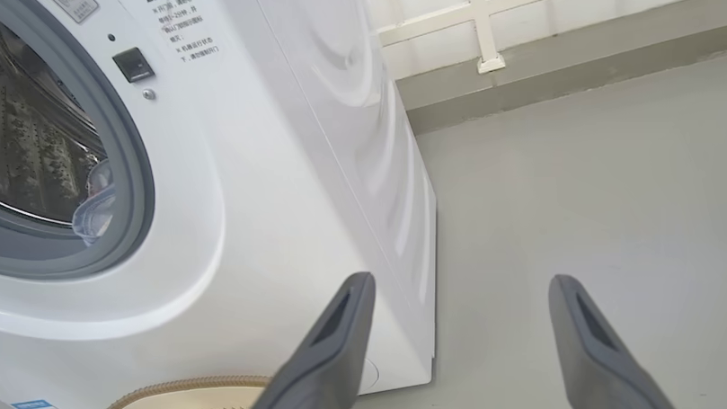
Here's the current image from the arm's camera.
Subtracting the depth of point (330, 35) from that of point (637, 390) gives -38.3 cm.
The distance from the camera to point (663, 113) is 72.7 cm.
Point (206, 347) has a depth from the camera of 50.3 cm.
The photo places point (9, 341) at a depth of 54.1 cm.
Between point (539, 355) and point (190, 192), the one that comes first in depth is point (190, 192).
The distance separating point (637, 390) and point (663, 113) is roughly 86.1 cm.
